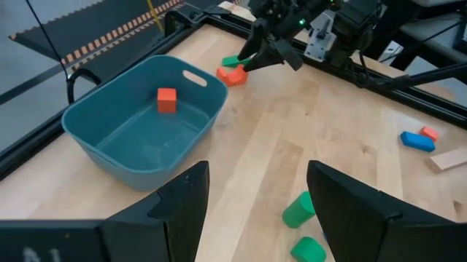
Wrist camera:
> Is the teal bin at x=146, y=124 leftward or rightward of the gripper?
left
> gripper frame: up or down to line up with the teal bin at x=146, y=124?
Down.
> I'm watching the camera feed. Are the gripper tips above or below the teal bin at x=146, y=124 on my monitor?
Below.
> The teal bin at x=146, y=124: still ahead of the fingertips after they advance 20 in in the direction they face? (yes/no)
No.
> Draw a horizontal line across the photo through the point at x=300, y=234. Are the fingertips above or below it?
Above.
